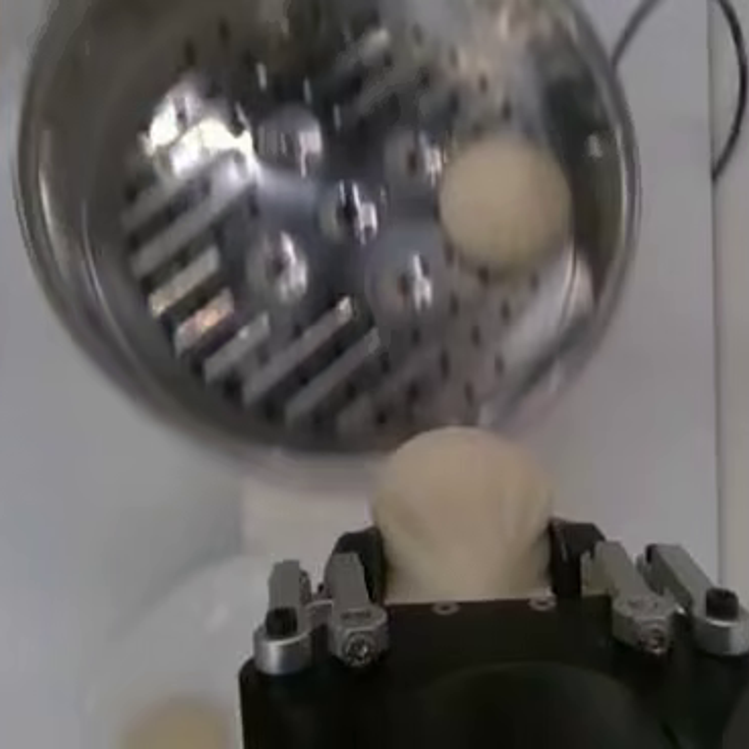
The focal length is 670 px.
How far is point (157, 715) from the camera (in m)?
0.476
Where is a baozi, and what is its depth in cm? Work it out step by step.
Location: (507, 196)
Edge pixels: (505, 135), (505, 269)
Size in pixels = 269 - 135 = 134 px
Actual size ~ 7.6 cm
Distance from the camera = focal length * actual size / size in pixels = 670 * 7.6 / 134 = 38.0 cm
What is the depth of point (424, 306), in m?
0.391
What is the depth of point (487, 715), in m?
0.128
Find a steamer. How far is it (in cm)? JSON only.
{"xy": [316, 206], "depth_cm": 38.2}
